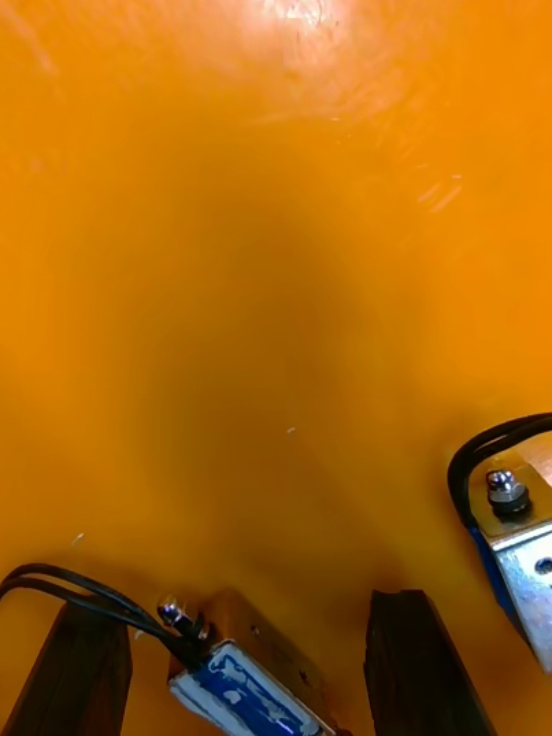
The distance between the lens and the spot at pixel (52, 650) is 9 centimetres.
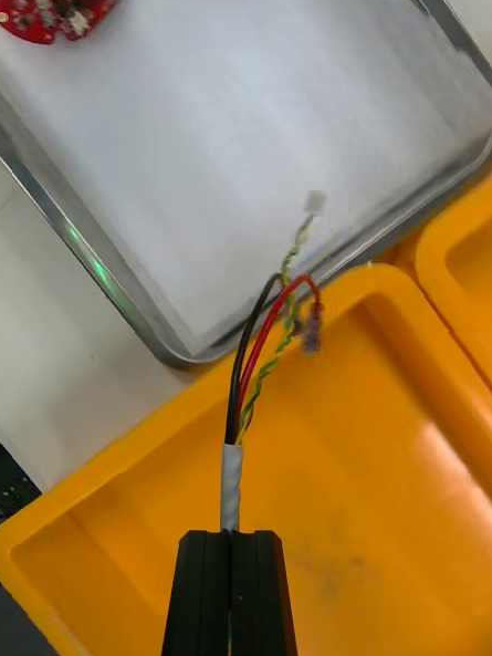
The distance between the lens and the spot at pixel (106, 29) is 28 centimetres.
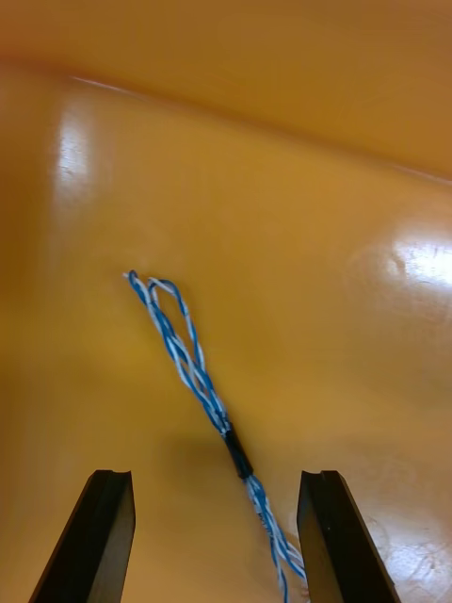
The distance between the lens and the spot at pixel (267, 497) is 13 centimetres.
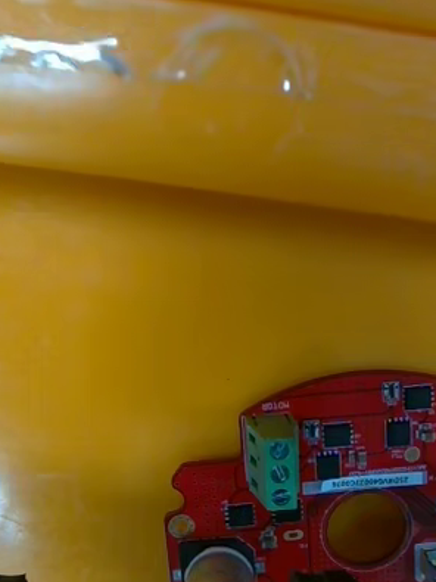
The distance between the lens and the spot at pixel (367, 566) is 13 centimetres.
